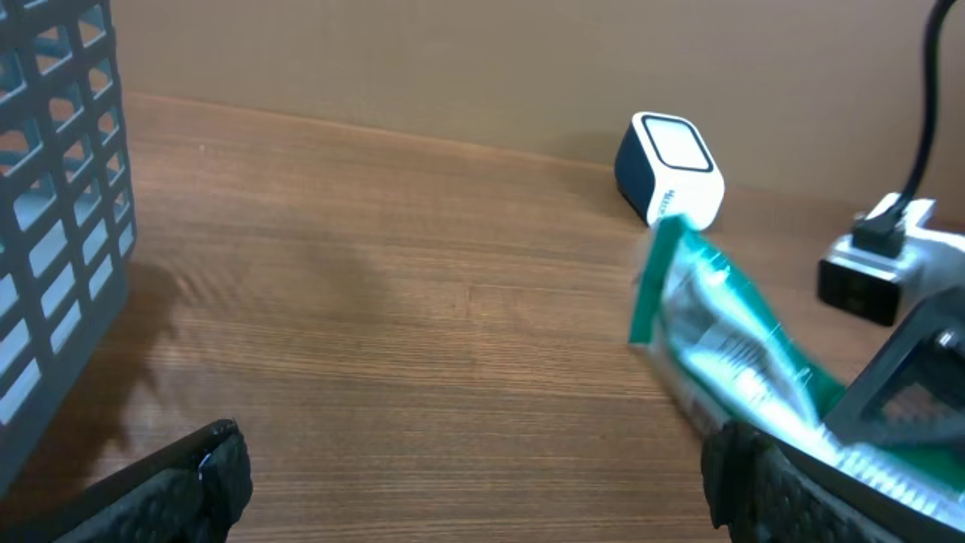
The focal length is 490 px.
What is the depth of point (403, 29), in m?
0.528
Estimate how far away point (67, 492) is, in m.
0.217
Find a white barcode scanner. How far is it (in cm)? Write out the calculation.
Pixel: (665, 168)
Opposite edges: (615, 167), (719, 173)
Span in pixels = sqrt((719 - 615)**2 + (173 - 167)**2) = 104 px
Real span ~ 11.3 cm
Depth = focal length * real span / span in pixels = 490 * 11.3 / 104 = 53.2 cm
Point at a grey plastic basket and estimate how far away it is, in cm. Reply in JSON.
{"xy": [68, 231], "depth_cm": 22.9}
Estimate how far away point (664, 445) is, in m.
0.305
